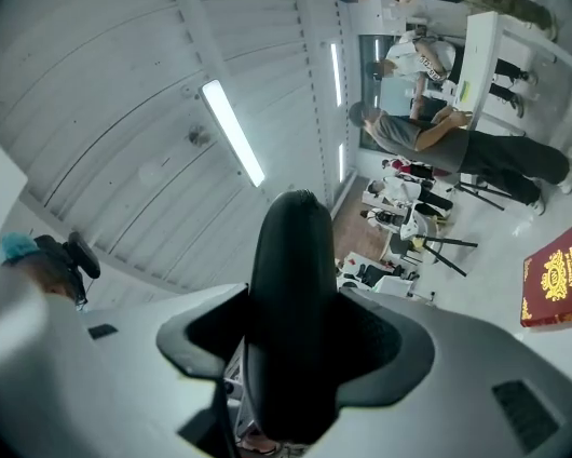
depth at the spot at (165, 234):
158 centimeters
distance from camera to the spot at (405, 274):
304 centimeters
range to the spot at (400, 185):
230 centimeters
estimated depth of the spot at (341, 225):
494 centimeters
the spot at (239, 253) distance from lens:
270 centimeters
depth reading for the spot at (348, 246):
455 centimeters
the spot at (212, 215) observed depth:
198 centimeters
line length the spot at (405, 274) to the spot at (239, 253):
345 centimeters
